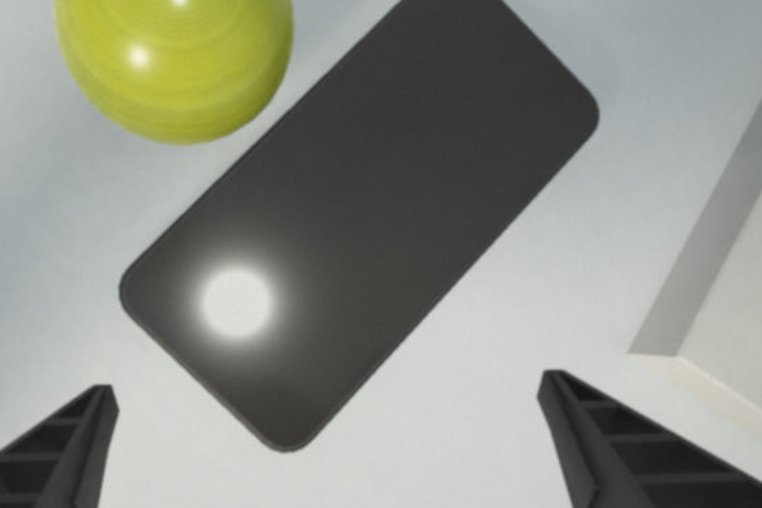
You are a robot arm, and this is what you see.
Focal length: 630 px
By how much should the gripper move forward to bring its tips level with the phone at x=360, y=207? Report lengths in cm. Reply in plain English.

Counting only the direction the gripper points, the phone at x=360, y=207 is ahead of the jaw tips by 6.9 cm.

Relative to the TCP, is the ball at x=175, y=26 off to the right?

No

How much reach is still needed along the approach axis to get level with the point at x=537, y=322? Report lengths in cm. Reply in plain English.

The approach-axis offset between the TCP and the point at x=537, y=322 is 6.0 cm.

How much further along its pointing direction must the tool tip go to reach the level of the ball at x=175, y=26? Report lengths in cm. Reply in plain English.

The ball at x=175, y=26 lies ahead of the gripper tips, along the gripper axis, by 4.7 cm.

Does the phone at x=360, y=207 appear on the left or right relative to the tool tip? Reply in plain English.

In the photo, the phone at x=360, y=207 is found to the right of the gripper.

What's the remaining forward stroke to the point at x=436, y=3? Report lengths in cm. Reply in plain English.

The axial distance from the jaws to the point at x=436, y=3 is 11.1 cm.

